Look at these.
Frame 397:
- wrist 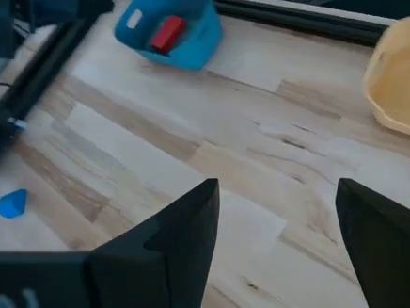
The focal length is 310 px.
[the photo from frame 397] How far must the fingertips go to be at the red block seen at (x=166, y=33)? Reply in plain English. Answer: Measured at the fingertips, my distance to the red block seen at (x=166, y=33) is 44 centimeters.
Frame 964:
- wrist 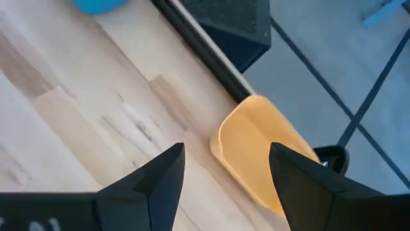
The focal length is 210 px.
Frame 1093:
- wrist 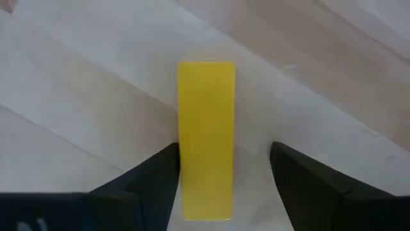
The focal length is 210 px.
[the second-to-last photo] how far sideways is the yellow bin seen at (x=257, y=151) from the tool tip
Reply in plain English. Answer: The sideways correction needed to align the end effector with the yellow bin seen at (x=257, y=151) is 7 centimeters right.
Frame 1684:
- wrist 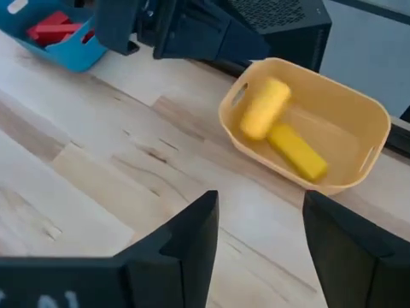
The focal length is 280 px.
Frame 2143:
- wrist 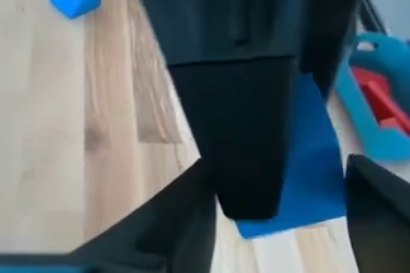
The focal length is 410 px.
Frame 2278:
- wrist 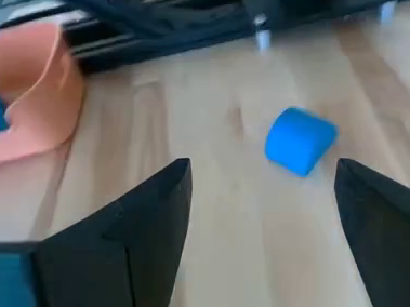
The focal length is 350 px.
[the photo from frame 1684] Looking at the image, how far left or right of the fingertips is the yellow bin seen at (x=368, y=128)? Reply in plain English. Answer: To be in line with the yellow bin seen at (x=368, y=128), the fingertips should slide 13 centimeters right.
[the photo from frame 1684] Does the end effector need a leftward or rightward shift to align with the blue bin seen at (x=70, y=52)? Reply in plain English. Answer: The side of the gripper that the blue bin seen at (x=70, y=52) is on is the left.
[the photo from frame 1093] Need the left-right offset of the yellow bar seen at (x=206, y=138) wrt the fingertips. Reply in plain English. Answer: The lateral offset of the yellow bar seen at (x=206, y=138) from the gripper fingertips is 1 centimeter left.
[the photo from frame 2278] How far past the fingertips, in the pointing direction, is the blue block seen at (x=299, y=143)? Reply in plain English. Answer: Depth-wise, along the approach, the blue block seen at (x=299, y=143) lies in front of the fingers by 10 centimeters.
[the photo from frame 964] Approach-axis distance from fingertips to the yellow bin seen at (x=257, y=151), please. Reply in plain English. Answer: The approach depth from the fingertips to the yellow bin seen at (x=257, y=151) is about 19 centimeters.
